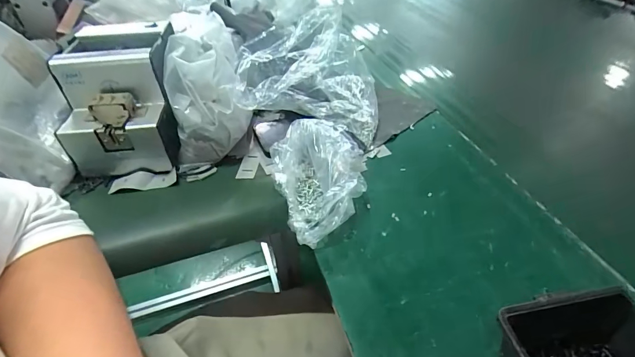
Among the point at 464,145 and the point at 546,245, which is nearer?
the point at 546,245

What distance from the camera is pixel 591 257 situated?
0.390 meters

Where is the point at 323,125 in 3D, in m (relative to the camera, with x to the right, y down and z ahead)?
(0.008, -0.069, 0.461)

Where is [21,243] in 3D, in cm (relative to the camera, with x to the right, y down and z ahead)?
(-22.6, 5.0, 27.2)

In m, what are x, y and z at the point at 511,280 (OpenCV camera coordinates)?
(0.201, 0.105, 0.369)

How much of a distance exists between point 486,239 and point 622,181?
1.714 m

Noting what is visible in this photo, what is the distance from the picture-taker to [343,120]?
0.538 m

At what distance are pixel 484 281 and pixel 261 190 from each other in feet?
0.917

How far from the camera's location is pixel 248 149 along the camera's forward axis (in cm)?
52.6

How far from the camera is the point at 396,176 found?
486 mm

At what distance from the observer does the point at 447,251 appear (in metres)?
0.395

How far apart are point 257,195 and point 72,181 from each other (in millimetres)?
253

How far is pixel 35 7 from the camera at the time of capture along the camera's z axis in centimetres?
55.8

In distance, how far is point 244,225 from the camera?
437 millimetres

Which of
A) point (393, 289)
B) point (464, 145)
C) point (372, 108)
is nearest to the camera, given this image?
point (393, 289)

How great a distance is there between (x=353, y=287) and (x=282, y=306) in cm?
21.5

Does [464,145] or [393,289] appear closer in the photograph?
[393,289]

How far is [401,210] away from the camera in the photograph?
0.441 m

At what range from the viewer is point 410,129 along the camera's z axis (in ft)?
1.851

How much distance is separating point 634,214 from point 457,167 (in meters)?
1.665

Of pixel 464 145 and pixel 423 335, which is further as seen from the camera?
pixel 464 145

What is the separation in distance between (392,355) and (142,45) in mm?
464

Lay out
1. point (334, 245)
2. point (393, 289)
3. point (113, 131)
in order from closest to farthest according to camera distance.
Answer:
1. point (393, 289)
2. point (334, 245)
3. point (113, 131)
